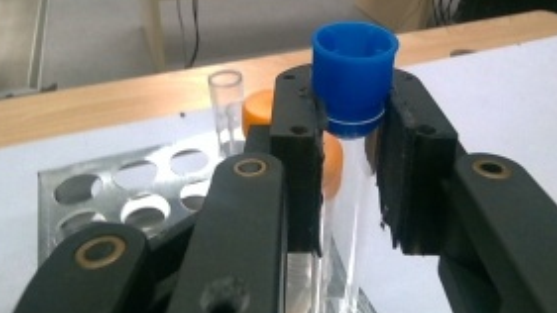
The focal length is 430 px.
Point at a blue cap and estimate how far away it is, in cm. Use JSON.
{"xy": [359, 72], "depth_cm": 9.1}
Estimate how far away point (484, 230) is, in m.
0.062
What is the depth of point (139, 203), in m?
0.174
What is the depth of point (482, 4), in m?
1.455
